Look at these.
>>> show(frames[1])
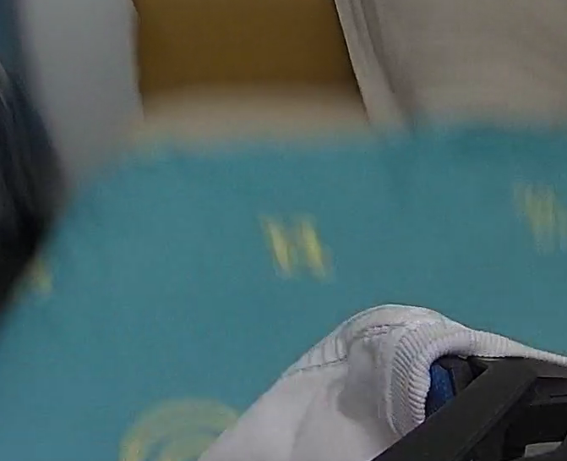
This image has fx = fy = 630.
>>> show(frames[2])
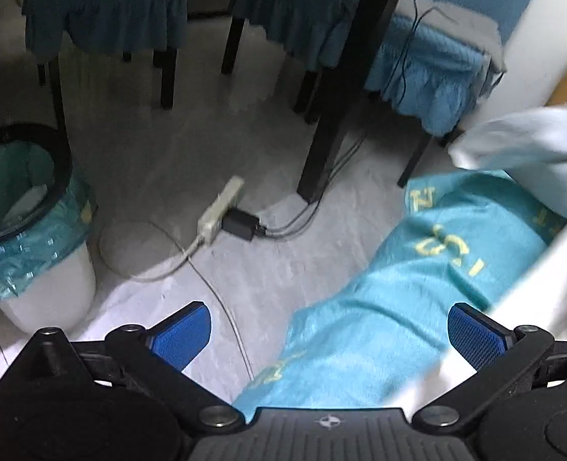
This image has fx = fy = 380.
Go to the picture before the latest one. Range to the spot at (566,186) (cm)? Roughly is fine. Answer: 47
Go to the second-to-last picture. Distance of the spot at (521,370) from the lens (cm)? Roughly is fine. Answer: 10
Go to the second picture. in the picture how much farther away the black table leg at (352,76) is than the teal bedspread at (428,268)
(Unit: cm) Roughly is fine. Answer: 34
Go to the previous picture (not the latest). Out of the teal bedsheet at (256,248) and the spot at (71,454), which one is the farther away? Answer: teal bedsheet at (256,248)
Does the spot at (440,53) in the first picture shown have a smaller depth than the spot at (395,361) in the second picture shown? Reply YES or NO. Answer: NO
